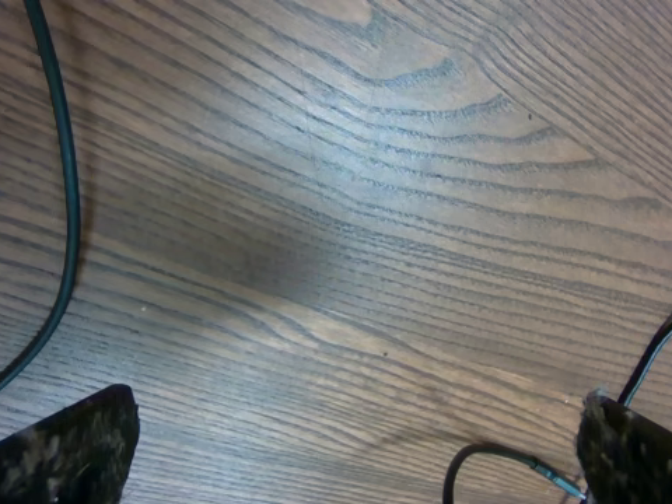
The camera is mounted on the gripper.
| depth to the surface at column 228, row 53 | 169 millimeters |
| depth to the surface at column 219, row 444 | 211 millimeters |
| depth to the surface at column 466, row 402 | 239 millimeters |
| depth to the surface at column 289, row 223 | 191 millimeters |
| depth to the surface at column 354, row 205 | 195 millimeters |
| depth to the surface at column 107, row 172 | 170 millimeters |
